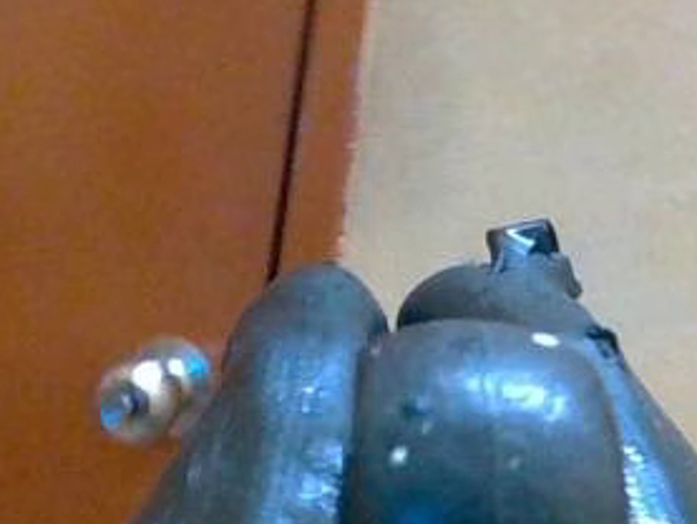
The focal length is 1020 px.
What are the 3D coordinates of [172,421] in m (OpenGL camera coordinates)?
(-0.100, -0.090, -0.585)

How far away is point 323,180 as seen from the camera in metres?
0.599

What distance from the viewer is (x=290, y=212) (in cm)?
60.5

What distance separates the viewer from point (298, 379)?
70 millimetres

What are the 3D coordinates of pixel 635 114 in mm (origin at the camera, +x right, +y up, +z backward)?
(157, 81, -562)

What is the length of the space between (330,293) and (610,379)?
0.023 metres

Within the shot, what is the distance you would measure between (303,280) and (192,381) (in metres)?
0.516

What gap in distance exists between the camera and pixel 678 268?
56.0 centimetres

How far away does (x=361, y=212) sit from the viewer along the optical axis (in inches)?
23.89

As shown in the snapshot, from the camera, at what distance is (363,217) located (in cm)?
60.6

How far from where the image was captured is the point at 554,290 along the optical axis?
3.56 inches

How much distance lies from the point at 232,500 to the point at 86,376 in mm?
596

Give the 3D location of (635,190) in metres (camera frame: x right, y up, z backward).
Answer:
(0.157, 0.040, -0.566)

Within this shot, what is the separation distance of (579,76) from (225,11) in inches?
8.25

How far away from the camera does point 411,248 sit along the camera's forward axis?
1.966ft

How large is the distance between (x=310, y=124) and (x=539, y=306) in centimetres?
52.3

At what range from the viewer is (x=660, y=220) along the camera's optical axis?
0.562 m
